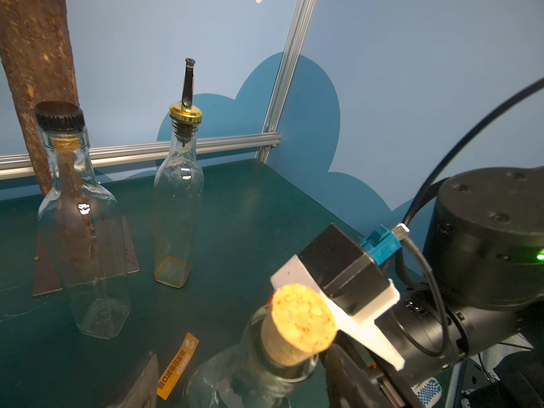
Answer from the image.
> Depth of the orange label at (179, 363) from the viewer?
about 30.4 cm
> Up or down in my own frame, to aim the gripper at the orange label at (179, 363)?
down
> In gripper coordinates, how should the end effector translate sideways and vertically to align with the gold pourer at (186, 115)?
left by 5.8 cm and up by 7.3 cm
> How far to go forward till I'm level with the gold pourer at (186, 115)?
about 19.8 cm
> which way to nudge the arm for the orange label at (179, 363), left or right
left
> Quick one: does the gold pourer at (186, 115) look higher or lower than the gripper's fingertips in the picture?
higher
